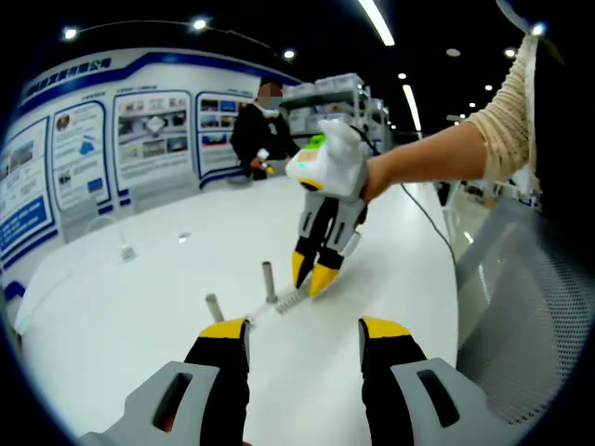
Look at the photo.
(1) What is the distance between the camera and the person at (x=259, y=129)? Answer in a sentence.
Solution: Its depth is about 47.9 inches.
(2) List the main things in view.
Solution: Grippers, metal pegs, a spring-like coil, a white table, people, wall posters, shelves
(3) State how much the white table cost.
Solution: The photo can't show its price.
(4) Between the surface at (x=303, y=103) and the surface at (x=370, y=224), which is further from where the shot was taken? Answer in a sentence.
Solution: The surface at (x=303, y=103) is the more distant one.
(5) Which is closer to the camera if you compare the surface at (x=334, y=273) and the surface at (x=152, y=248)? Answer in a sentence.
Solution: The closer one is the surface at (x=334, y=273).
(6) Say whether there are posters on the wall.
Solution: Yes, there are several.
